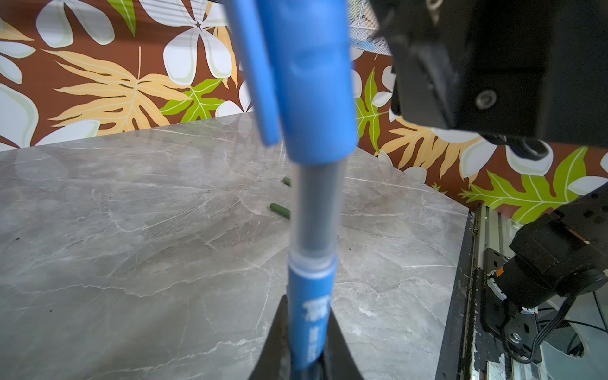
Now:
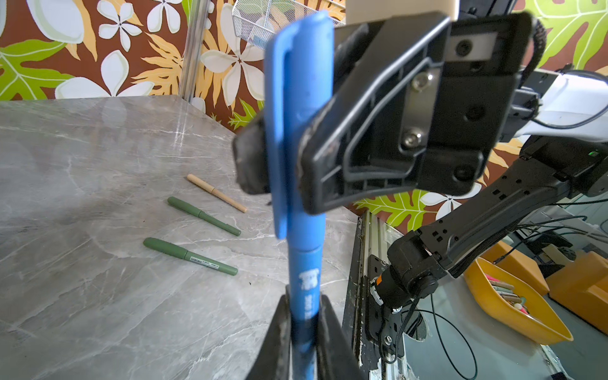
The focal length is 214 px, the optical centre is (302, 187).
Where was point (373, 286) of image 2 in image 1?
[492, 278]
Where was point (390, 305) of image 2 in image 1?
[517, 302]
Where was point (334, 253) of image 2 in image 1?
[437, 240]
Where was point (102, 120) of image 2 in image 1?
[239, 128]
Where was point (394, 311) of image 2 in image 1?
[525, 310]
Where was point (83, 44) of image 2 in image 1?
[230, 77]
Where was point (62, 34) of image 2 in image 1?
[221, 72]
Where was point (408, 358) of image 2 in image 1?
[549, 368]
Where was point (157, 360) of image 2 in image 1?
[283, 284]
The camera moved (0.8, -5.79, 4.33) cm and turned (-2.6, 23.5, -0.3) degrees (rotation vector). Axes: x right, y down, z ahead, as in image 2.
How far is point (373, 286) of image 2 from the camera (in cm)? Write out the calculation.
Same point in image 1: (492, 278)
Lens distortion: small, but non-square pixels can throw off triangulation
Estimated depth ≈ 43.5 cm
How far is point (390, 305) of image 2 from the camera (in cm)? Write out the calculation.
Same point in image 1: (517, 302)
Lens distortion: small, but non-square pixels can throw off triangulation
Estimated depth ≈ 40.6 cm
